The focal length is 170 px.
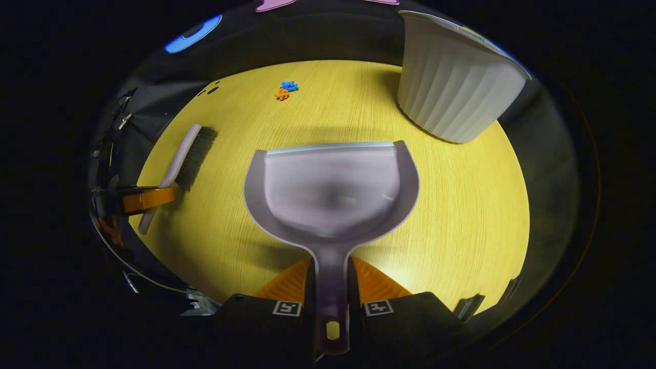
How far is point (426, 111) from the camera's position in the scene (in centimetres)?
19.1

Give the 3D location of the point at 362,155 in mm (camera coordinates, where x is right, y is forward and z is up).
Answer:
(38, 183, 43)

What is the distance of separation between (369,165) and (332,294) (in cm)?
15.2

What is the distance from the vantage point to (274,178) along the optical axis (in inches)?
7.47

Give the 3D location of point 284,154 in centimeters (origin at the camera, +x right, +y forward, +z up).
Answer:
(-5.5, 19.2, 4.8)

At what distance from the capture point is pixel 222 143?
0.274m

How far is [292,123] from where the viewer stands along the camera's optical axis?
0.267 metres

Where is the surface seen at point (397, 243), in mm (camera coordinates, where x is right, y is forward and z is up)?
(83, 177, -75)

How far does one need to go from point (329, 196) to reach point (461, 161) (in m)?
0.231

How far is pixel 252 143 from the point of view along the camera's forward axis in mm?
261

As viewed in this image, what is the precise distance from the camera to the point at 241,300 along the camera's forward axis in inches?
2.40

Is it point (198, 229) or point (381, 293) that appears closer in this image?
point (381, 293)

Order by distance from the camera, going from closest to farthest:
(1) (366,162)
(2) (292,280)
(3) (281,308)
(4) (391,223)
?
(3) (281,308) → (2) (292,280) → (4) (391,223) → (1) (366,162)

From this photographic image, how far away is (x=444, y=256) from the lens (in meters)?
0.159

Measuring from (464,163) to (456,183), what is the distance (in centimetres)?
5.2

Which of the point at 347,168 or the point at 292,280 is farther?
the point at 347,168

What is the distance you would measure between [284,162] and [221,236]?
0.164m

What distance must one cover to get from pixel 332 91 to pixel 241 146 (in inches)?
8.89

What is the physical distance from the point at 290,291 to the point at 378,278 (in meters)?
0.063

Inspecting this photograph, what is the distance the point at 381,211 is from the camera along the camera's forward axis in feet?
0.545

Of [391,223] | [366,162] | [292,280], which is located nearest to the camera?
[292,280]

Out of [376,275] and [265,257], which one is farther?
[265,257]

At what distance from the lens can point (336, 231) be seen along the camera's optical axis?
16.4 cm
